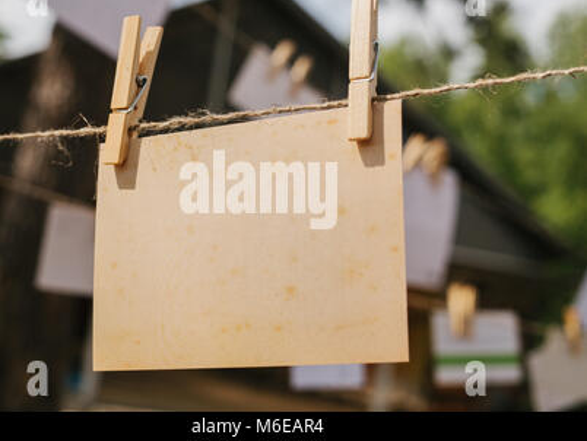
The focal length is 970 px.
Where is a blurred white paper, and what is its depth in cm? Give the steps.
Location: (430, 227)
Edge pixels: (427, 289), (431, 178)
Span in pixels = sqrt((431 - 427)^2 + (289 - 178)^2) = 111 px
Actual span ≈ 10.4 cm
Depth = focal length * actual span / span in pixels = 970 * 10.4 / 111 = 90.9 cm
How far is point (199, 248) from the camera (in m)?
0.456
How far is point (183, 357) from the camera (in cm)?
45.0
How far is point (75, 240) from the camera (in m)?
0.768
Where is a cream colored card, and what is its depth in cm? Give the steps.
Location: (254, 247)
Edge pixels: (97, 279), (400, 215)
Span in pixels = sqrt((400 - 97)^2 + (279 - 215)^2) = 310 px
Actual span ≈ 14.5 cm
Depth = focal length * actual span / span in pixels = 970 * 14.5 / 310 = 45.4 cm
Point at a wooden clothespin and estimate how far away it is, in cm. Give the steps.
Location: (130, 86)
Edge pixels: (113, 164), (140, 18)
Span in pixels = sqrt((140 - 113)^2 + (164 - 18)^2) = 148 px
Actual span ≈ 7.3 cm
Depth = focal length * actual span / span in pixels = 970 * 7.3 / 148 = 47.8 cm
